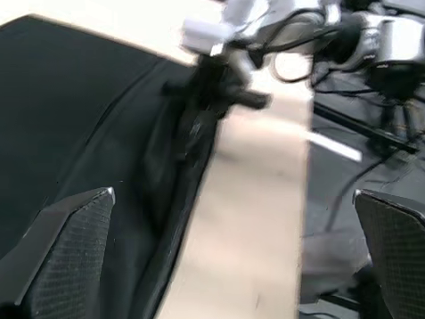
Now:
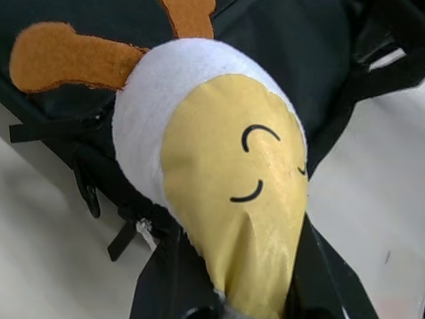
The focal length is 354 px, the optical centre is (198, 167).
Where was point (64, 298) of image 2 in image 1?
out of view
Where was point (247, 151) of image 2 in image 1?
out of view
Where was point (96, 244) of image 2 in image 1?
out of view
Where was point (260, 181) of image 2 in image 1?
out of view
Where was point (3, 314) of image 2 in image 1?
out of view
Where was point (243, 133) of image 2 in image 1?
out of view
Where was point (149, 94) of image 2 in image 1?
out of view
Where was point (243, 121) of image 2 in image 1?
out of view
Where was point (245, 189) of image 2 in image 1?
out of view
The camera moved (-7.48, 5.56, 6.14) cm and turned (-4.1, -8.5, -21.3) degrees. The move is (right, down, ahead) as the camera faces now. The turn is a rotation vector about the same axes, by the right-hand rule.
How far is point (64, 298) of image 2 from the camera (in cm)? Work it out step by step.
Same point in image 1: out of view, so can't triangulate
Depth by eye ≈ 13.9 cm
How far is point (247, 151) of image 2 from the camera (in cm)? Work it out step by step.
Same point in image 1: out of view, so can't triangulate
Depth by eye ≈ 6.4 cm
